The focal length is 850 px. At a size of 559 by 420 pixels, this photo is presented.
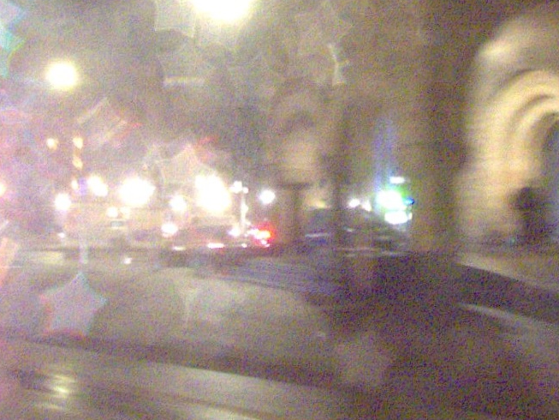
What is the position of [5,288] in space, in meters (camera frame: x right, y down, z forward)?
(-5.58, 1.55, 17.20)

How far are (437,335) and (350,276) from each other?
13.3 ft

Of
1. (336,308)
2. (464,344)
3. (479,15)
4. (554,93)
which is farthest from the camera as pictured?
(554,93)

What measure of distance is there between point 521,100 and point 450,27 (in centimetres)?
654

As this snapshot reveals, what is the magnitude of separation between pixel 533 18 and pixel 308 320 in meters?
9.58

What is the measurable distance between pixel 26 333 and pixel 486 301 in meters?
6.69

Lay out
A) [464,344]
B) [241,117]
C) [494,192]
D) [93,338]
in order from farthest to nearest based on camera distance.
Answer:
[241,117] → [494,192] → [93,338] → [464,344]

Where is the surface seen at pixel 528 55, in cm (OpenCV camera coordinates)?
(557, -336, 1930)

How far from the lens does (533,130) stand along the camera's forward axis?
20864 millimetres

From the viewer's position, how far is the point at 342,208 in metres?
17.6

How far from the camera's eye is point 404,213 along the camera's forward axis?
15.0m

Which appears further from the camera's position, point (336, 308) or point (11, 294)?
point (11, 294)

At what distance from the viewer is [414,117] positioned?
589 inches

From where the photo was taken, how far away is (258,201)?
72.5m

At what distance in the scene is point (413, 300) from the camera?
42.8 feet

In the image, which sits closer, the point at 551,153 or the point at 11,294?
the point at 11,294

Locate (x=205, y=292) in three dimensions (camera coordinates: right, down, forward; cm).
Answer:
(-132, 143, 1522)

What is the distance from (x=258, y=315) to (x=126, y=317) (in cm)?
191

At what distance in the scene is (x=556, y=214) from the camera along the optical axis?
2082cm

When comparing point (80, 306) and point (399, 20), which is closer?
point (80, 306)

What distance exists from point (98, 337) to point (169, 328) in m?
0.94

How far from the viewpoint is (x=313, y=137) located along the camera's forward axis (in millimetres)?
20140

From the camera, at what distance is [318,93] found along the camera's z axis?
59.9ft
